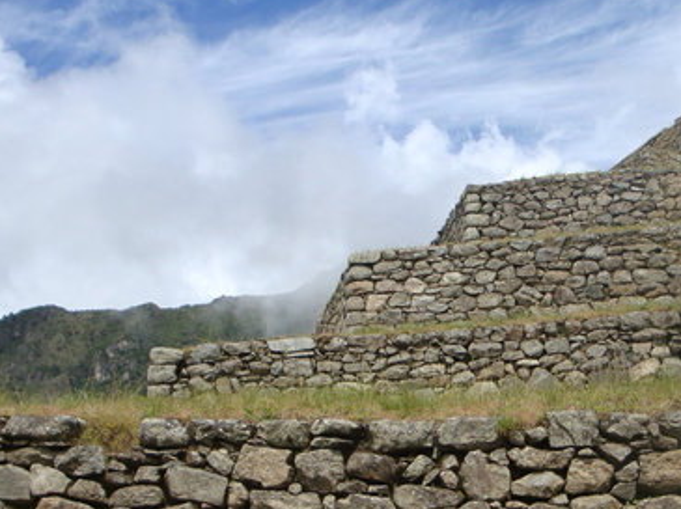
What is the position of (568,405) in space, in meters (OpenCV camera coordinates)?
(1.78, 1.18, 6.97)

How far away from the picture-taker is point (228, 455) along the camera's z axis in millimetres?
7014

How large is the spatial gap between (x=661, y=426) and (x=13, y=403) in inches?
210

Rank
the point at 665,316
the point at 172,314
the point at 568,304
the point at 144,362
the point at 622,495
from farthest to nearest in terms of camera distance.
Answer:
the point at 172,314, the point at 144,362, the point at 568,304, the point at 665,316, the point at 622,495

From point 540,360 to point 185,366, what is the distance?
14.8 ft

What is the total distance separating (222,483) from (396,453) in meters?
1.32

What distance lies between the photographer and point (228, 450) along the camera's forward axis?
23.1ft

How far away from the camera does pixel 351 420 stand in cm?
702

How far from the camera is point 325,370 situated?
11.7 meters

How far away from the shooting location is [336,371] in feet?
38.3

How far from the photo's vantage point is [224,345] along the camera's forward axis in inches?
474

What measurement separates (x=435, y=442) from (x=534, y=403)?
90cm

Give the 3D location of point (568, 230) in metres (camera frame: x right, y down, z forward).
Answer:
(4.01, -0.43, 15.95)

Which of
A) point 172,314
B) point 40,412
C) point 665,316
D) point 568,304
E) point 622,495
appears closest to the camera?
point 622,495

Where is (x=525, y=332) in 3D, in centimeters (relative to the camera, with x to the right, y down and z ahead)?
(230, 98, 1125)

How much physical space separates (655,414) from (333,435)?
7.97 feet

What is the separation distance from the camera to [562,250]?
44.6 feet

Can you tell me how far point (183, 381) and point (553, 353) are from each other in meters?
4.67

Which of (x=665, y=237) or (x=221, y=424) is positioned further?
(x=665, y=237)

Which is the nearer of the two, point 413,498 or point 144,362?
point 413,498

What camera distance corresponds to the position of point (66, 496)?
23.2ft

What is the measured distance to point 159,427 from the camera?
7.13 metres

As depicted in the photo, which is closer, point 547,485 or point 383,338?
point 547,485
